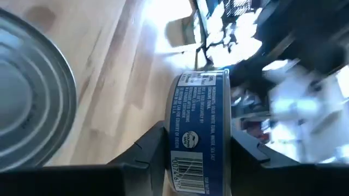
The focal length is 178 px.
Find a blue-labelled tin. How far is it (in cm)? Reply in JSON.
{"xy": [199, 127], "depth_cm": 8.0}
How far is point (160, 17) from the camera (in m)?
0.338
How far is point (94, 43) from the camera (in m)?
0.178
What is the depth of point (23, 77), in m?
0.091
